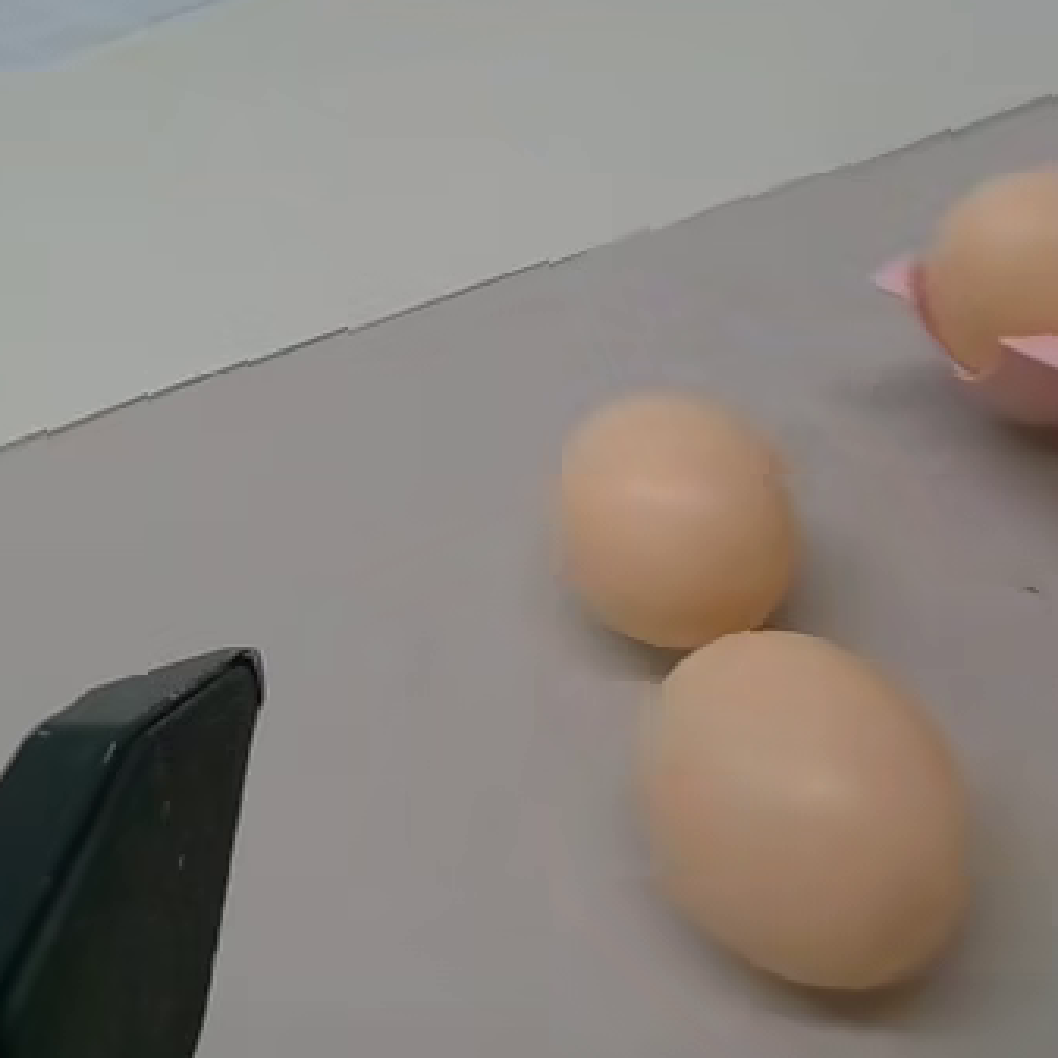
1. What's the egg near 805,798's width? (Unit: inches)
approximately 1.5 inches
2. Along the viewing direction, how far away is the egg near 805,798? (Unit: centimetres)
approximately 14.2 centimetres
